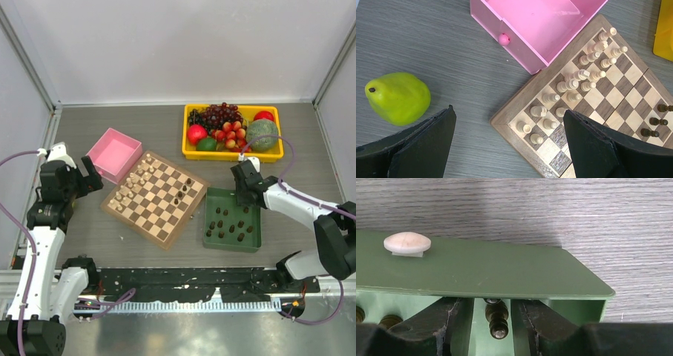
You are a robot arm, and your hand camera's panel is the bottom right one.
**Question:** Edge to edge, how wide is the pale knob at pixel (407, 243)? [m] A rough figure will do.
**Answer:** 0.01 meters

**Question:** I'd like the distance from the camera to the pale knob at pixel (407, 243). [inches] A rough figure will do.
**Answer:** 5 inches

